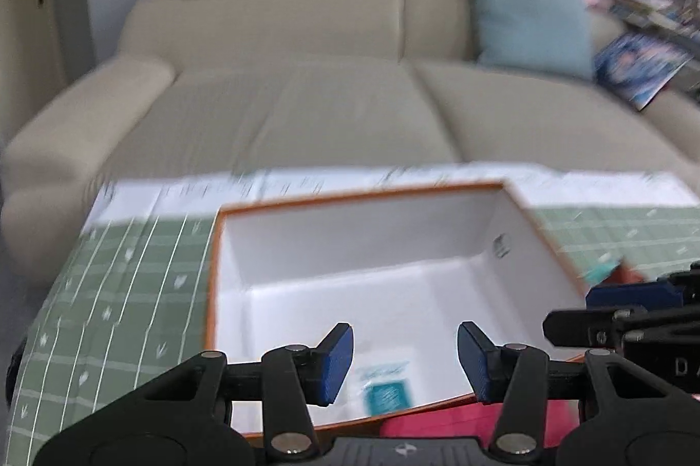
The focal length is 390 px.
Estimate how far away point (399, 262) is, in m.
0.429
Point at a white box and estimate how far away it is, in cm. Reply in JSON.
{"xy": [405, 264], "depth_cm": 43.2}
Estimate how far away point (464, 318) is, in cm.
38.9
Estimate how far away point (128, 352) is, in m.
0.308
